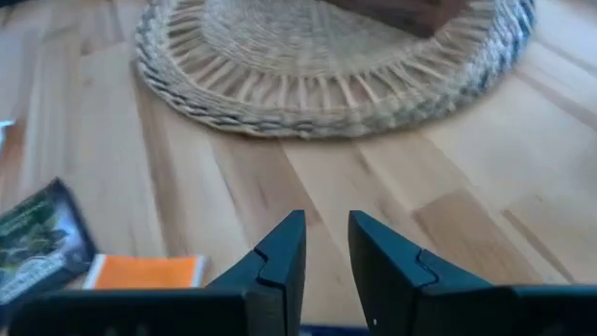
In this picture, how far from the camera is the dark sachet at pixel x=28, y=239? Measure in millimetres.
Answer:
~187 mm
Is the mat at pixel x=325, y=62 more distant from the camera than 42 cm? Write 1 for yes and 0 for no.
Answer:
0
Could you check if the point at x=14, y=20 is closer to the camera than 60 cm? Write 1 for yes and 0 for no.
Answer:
1
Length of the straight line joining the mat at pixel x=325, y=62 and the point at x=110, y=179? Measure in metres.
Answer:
~0.180 m
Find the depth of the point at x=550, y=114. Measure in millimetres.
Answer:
~199 mm
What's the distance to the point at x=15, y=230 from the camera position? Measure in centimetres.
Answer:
~19.1 cm
